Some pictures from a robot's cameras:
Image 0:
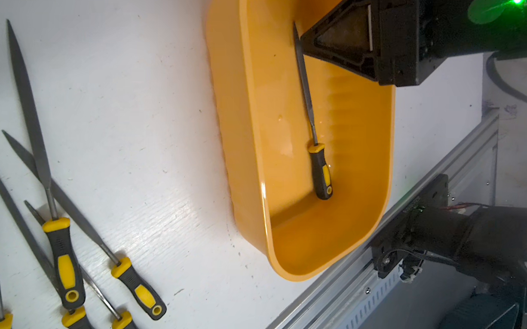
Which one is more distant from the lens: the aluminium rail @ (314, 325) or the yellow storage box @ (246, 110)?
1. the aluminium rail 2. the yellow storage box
1.
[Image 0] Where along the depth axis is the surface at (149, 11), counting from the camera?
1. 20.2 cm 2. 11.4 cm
1.
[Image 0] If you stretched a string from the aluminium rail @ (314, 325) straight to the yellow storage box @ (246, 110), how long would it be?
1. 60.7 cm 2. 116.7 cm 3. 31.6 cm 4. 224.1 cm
3.
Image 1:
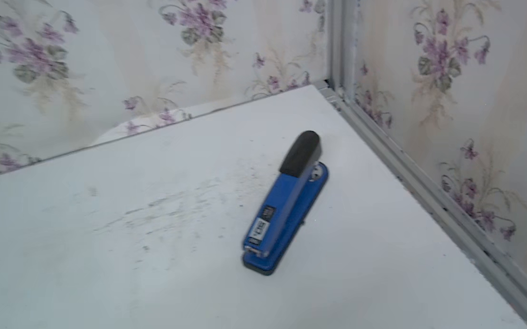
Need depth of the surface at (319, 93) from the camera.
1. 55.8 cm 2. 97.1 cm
1.
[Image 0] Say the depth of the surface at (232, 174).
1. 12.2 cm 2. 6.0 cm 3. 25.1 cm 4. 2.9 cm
3.
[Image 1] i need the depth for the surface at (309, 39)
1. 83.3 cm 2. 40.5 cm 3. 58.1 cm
3.
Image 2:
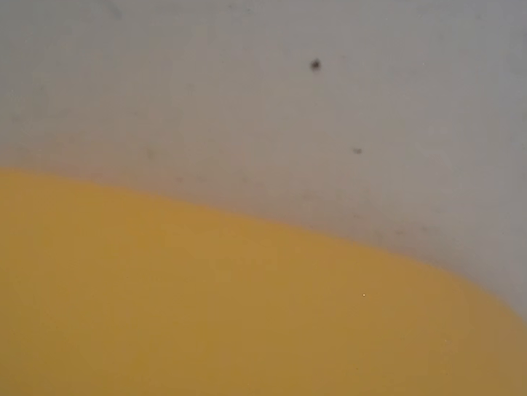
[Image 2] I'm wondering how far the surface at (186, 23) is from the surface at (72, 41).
2.2 cm
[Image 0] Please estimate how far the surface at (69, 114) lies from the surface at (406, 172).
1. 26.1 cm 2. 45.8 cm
2.
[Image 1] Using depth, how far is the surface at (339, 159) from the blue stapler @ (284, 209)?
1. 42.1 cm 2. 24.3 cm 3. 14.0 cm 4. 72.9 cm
3.
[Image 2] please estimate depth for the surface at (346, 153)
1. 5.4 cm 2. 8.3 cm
2.
